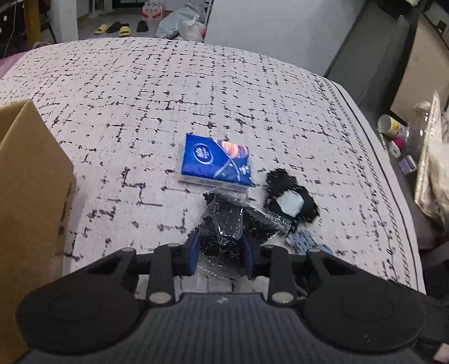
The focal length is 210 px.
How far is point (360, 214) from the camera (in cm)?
23.7
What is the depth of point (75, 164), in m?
0.182
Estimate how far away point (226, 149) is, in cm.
21.3
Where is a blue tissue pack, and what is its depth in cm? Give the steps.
Pixel: (209, 162)
Edge pixels: (182, 157), (249, 168)
Apparent span = √((249 − 182)² + (168 − 157)²) = 68 px
Actual span ≈ 6.8 cm
Distance = focal length × actual span / apparent span = 210 × 6.8 / 68 = 21.0 cm
